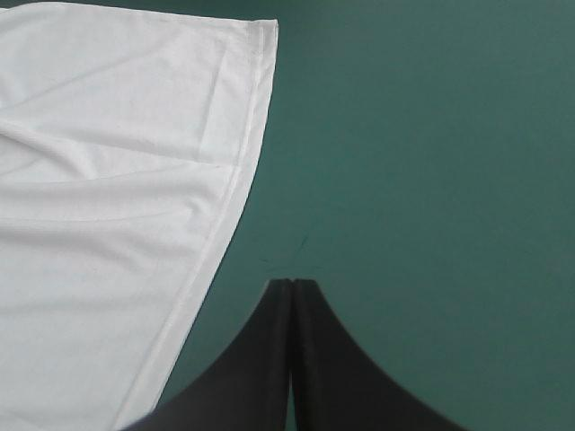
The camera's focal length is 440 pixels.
1. From where this photo was taken, how far away is the point at 214,385? (Unit: inches) Format: JSON
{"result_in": 2.8}
2. From where this photo was taken, how far away is the point at 154,237? (Unit: inches) Format: JSON
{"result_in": 14.5}
3. From where this photo was taken, how far away is the point at 402,145? (Unit: inches) Format: JSON
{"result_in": 16.4}
4. From where this photo was taken, how far away is the point at 119,339? (Unit: inches) Format: JSON
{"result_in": 13.2}
5. From where this photo was taken, how far away is the point at 546,338? (Unit: inches) Format: JSON
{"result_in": 13.8}
